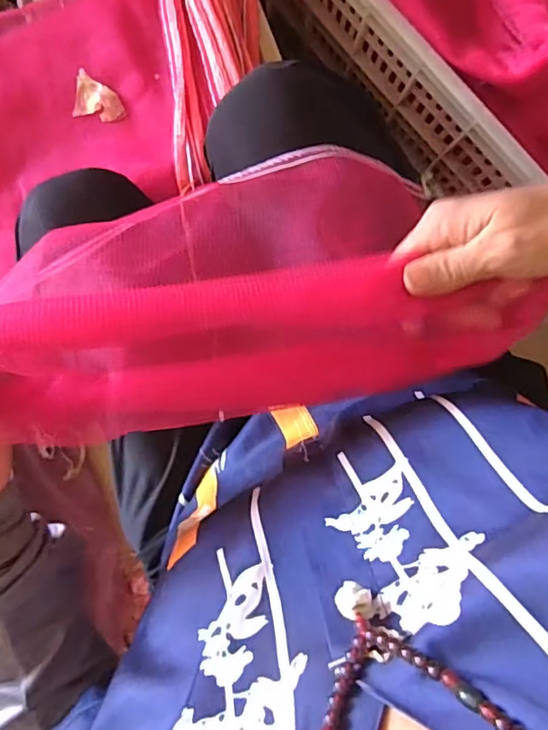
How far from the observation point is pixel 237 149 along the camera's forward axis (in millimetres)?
401

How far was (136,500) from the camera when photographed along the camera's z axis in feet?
1.567

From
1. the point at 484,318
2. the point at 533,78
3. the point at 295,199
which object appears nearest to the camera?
the point at 484,318

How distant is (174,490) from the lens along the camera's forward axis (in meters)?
0.451

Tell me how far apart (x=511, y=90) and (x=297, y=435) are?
0.395m

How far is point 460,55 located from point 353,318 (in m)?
0.351

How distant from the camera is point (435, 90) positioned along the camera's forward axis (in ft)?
1.793

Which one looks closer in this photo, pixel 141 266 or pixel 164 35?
pixel 141 266

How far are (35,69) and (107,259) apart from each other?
0.332 metres

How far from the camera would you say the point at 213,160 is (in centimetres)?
40.8

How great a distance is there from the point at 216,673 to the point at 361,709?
0.240ft

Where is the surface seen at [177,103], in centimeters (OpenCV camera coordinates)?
(-9.6, -26.1, 49.8)

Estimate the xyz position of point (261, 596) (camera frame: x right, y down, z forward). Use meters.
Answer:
(-0.007, 0.110, 0.268)

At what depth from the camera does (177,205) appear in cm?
36.0

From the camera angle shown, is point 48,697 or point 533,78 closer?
point 48,697

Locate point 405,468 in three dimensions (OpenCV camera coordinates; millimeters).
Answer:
(67, 52, 287)

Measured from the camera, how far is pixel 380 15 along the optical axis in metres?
0.528

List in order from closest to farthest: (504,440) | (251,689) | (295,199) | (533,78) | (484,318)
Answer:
1. (251,689)
2. (504,440)
3. (484,318)
4. (295,199)
5. (533,78)

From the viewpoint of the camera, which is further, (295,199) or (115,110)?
(115,110)

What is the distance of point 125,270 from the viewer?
336mm

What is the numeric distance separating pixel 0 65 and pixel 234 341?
437 millimetres

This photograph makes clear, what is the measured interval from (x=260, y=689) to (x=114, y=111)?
1.680ft

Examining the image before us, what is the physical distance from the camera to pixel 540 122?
1.796 ft
